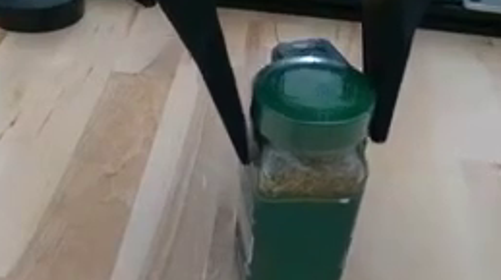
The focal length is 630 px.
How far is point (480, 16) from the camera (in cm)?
49.2
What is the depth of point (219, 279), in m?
0.30
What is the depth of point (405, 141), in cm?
39.0
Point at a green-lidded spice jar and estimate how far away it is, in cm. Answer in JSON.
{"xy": [304, 176], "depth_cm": 22.5}
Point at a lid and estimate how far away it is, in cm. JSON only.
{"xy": [314, 99], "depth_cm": 21.8}
